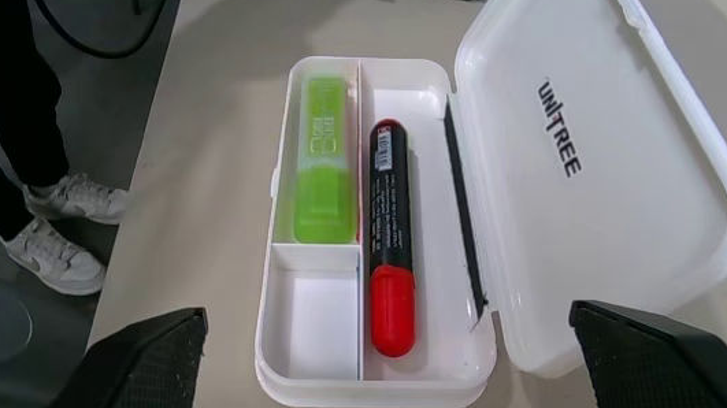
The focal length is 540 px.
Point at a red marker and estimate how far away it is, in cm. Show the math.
Position in the image: (390, 284)
Opposite edges: (370, 238), (410, 237)
Apparent size = sqrt((410 - 370)**2 + (238 - 237)**2) = 40 px
Actual size ~ 1.6 cm
Depth = focal length * actual size / apparent size = 540 * 1.6 / 40 = 21.6 cm
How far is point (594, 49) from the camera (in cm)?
19.1
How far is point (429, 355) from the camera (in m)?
0.208
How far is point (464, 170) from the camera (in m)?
0.255
